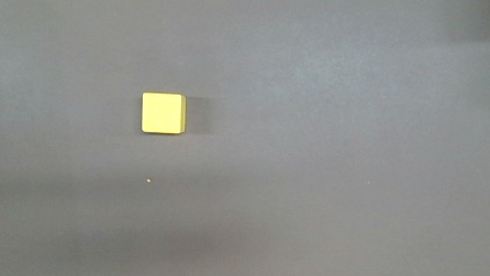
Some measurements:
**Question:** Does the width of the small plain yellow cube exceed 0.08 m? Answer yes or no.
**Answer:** No

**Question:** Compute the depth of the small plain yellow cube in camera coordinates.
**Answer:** 0.541 m

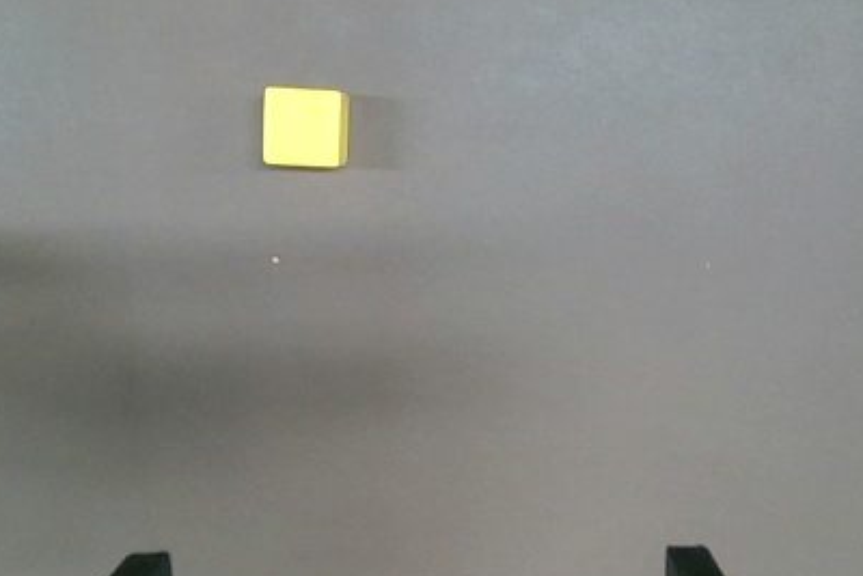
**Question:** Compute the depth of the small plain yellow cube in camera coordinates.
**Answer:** 0.539 m

